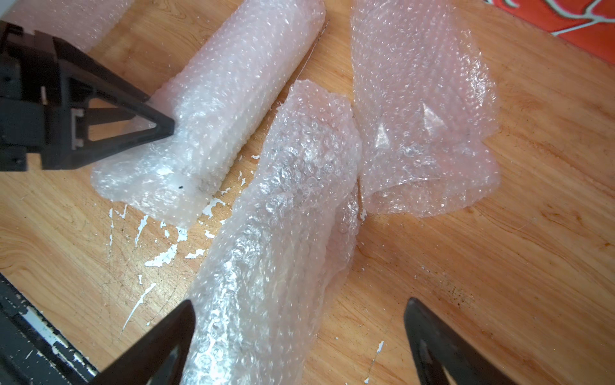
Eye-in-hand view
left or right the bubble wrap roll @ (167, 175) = left
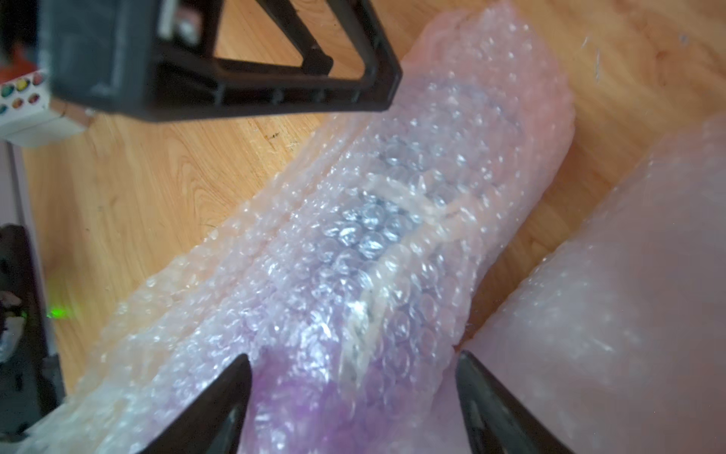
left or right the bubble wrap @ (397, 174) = right
